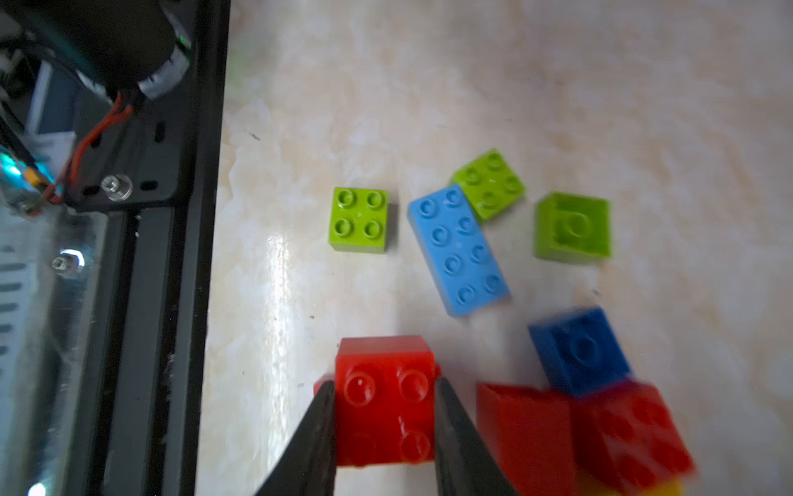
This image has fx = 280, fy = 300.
Operator: Would carrying the red square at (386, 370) to the green brick at (359, 212) move it farther from the camera or closer to the camera?
[A] closer
[B] farther
Robot: [B]
Operator: Tell me the move, in the camera's own directions (left/right, up/down, forward/back), that brings the blue brick at (464, 267) to where the red square at (386, 370) is.
[A] left: 0.041 m; up: 0.024 m; back: 0.060 m
[B] left: 0.041 m; down: 0.024 m; back: 0.060 m
[C] right: 0.041 m; up: 0.024 m; back: 0.060 m
[D] right: 0.041 m; down: 0.024 m; back: 0.060 m
Robot: [B]
Operator: Considering the gripper fingers open to 0.06 m, is the green brick at (359, 212) too wide to fit between them?
[A] No
[B] Yes
Robot: [A]
Operator: Is the blue brick at (464, 267) more than 0.05 m wide from edge to edge?
[A] Yes
[B] No
Robot: [B]
Operator: Choose up or down. In the frame, which way is the red square from the green brick at (359, 212)?
[A] down
[B] up
Robot: [A]
